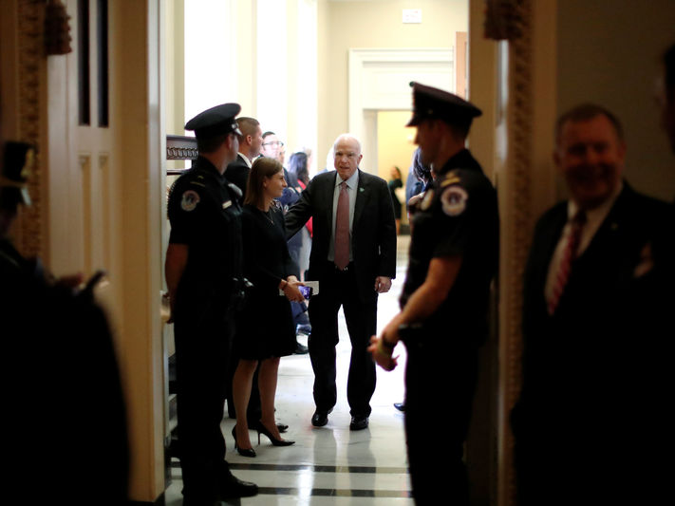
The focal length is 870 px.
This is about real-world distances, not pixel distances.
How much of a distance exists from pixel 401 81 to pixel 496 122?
10610 millimetres

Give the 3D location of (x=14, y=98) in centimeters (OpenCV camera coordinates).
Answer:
(-110, -53, 298)

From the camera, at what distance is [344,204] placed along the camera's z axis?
5.14 meters

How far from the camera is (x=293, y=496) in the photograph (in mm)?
3931

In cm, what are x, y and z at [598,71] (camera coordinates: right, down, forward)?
(80, -56, 267)

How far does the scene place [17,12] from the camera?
2957 mm

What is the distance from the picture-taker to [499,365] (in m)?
2.92

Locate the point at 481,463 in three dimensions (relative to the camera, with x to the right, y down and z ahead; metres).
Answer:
(0.58, 0.84, 3.48)

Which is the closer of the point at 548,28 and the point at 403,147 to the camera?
the point at 548,28

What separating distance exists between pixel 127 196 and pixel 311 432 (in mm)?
2008

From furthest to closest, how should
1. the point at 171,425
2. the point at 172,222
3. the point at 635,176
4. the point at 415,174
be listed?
1. the point at 415,174
2. the point at 171,425
3. the point at 172,222
4. the point at 635,176

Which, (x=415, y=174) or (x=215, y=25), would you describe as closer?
(x=415, y=174)

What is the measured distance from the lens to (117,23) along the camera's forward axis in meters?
3.55

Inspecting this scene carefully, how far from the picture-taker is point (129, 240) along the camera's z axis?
11.9 ft

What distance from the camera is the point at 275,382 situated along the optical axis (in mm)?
4541

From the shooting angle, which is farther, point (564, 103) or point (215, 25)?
point (215, 25)

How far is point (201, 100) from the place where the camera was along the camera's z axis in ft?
24.3

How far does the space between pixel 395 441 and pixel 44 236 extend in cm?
252

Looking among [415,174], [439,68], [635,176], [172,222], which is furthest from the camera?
[439,68]

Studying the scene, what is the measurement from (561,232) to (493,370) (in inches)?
43.5

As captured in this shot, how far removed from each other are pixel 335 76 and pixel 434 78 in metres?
1.53

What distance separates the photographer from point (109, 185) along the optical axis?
11.5ft

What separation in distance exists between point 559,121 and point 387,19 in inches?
458
